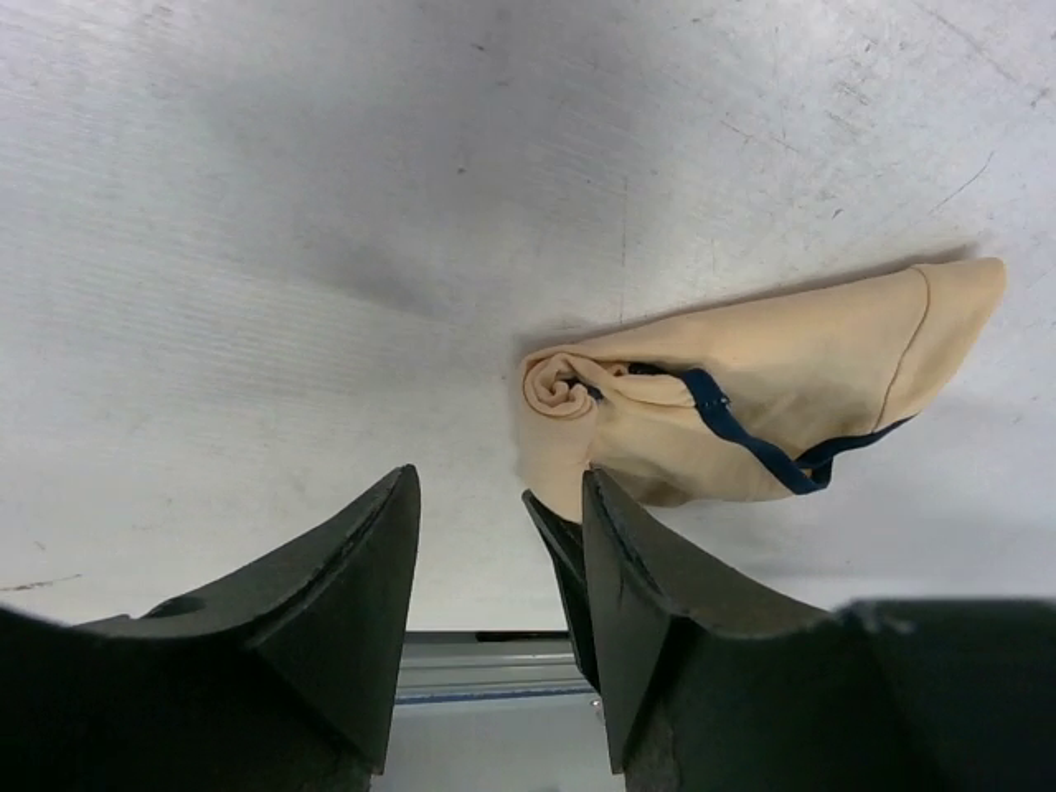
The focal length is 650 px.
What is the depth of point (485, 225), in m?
0.16
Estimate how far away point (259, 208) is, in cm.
14.3
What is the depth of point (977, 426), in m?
0.29
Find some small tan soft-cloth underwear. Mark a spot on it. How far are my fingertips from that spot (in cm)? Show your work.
Where the fingertips would meet: pixel (502, 478), depth ≈ 14.9 cm
Small tan soft-cloth underwear: pixel (834, 363), depth ≈ 21.4 cm
Ahead = object depth − fingertip depth = 21.4 − 14.9 = 6.5 cm
Right of the fingertips ≈ 10.8 cm
Down from the fingertips ≈ -3.0 cm
Straight-line distance = √(ahead² + right² + down²) = √(6.5² + 10.8² + (-3.0)²) = 13.0 cm
